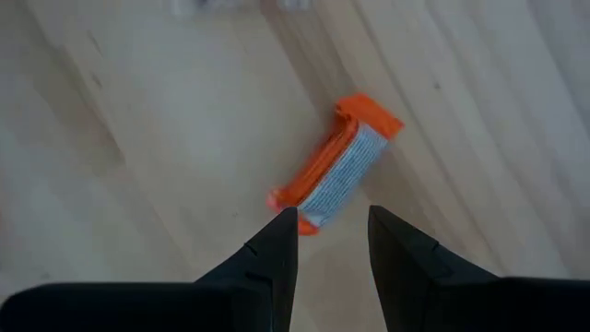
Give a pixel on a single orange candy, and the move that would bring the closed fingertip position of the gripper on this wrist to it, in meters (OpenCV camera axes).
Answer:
[341, 171], offset (0.014, -0.016, 0.056)

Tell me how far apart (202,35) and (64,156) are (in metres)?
0.104

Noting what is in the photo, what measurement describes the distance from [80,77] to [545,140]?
27.9 cm

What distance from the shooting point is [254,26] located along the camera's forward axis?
0.171 metres

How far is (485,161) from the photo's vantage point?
184 millimetres

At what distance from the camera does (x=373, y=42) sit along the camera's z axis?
0.176 metres

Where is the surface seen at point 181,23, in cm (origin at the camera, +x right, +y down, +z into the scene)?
(-6.6, -8.1, 16.9)

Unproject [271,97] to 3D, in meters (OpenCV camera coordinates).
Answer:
(-0.015, -0.040, 0.174)

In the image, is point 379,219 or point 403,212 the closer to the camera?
point 379,219

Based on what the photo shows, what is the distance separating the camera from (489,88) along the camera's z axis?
182 mm

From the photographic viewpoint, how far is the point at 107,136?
17.0 cm

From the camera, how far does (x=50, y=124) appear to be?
167 millimetres

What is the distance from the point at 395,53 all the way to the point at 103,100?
17.1 centimetres

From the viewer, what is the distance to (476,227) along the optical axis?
0.185 metres

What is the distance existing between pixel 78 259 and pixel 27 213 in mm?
39

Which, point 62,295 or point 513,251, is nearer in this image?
point 62,295

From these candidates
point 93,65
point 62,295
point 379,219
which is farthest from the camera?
point 93,65

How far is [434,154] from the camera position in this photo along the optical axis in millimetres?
181
